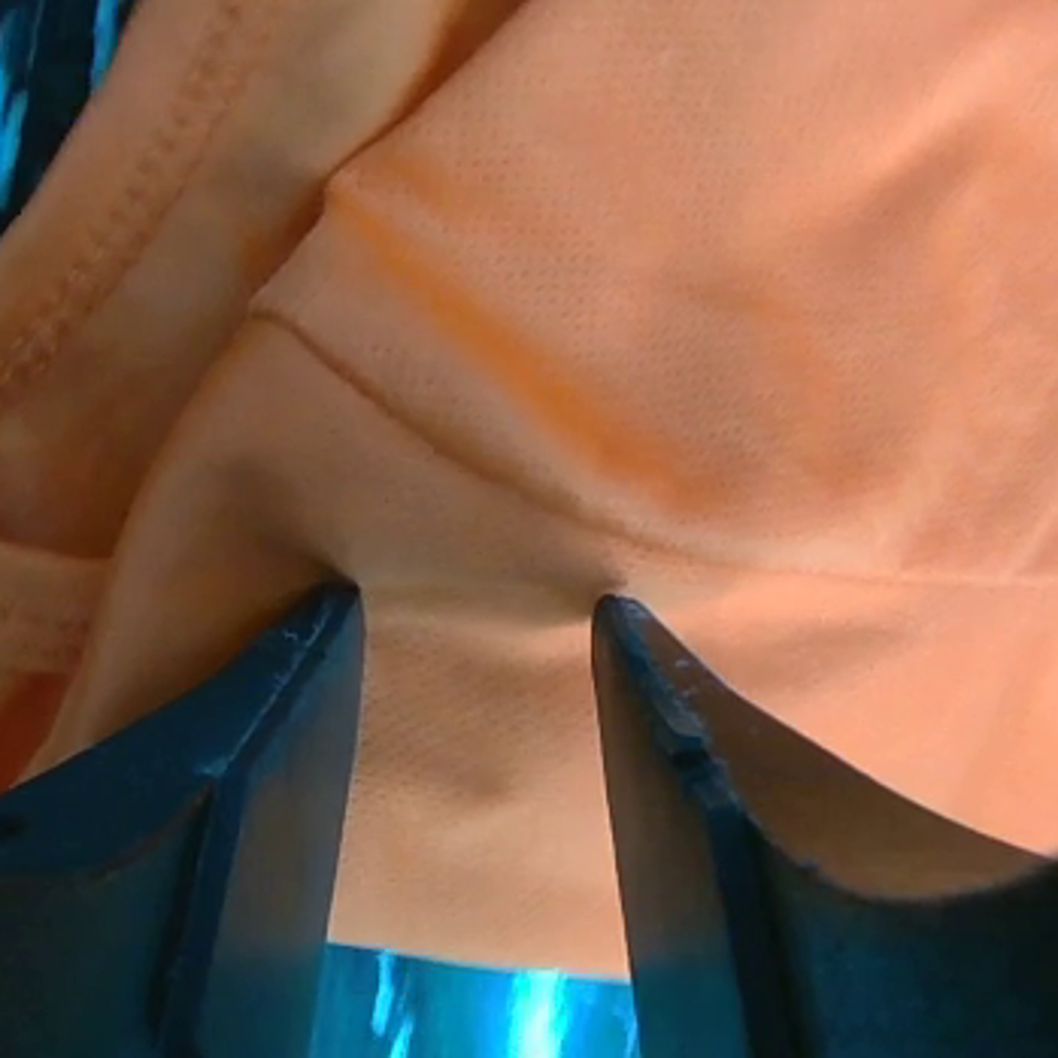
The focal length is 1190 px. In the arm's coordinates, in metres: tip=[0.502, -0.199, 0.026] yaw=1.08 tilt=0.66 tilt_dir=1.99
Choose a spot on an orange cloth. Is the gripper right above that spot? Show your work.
Orange cloth: at (841, 207)
Where the gripper would land: (471, 622)
Error right in the picture ≈ 0.044 m
Error up in the picture ≈ 0.051 m
Picture right, in the arm's axes = (cos(yaw), sin(yaw)) = (cos(1.08), sin(1.08)) = (0.471, 0.882)
Picture up, in the arm's axes = (-sin(yaw), cos(yaw)) = (-0.882, 0.471)
Move = error right × picture right + error up × picture up = 0.044 × (0.471, 0.882) + 0.051 × (-0.882, 0.471) = (-0.024, 0.063) m
New position = tip + move = (0.502, -0.199) + (-0.024, 0.063) = (0.478, -0.136) m
Length of the move = √((-0.024)² + 0.063²) = 0.067 m
Lined up (within 0.02 m)? 0.067 ≥ 0.02, so no
